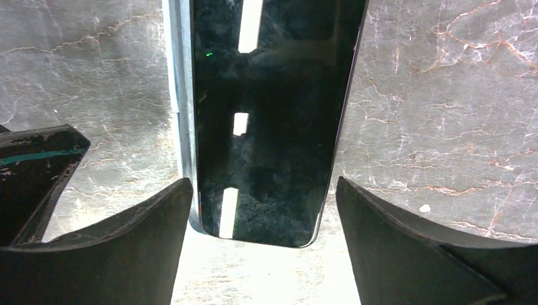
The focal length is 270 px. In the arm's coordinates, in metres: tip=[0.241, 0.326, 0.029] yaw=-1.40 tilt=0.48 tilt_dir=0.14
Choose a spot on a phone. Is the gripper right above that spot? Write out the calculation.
Phone: at (275, 47)
Spot straight below the gripper: (264, 182)
Error right in the image ~ 0.007 m
Error up in the image ~ 0.070 m
Image right, in the arm's axes = (cos(yaw), sin(yaw)) = (cos(-1.40), sin(-1.40)) = (0.170, -0.985)
Image up, in the arm's axes = (-sin(yaw), cos(yaw)) = (0.985, 0.170)
Move = error right * image right + error up * image up = 0.007 * (0.170, -0.985) + 0.070 * (0.985, 0.170) = (0.070, 0.005) m
Goal = tip + move = (0.241, 0.326) + (0.070, 0.005) = (0.311, 0.331) m
Distance to move = sqrt(0.070**2 + 0.005**2) = 0.070 m
Lined up (within 0.02 m)? 0.070 >= 0.02, so no
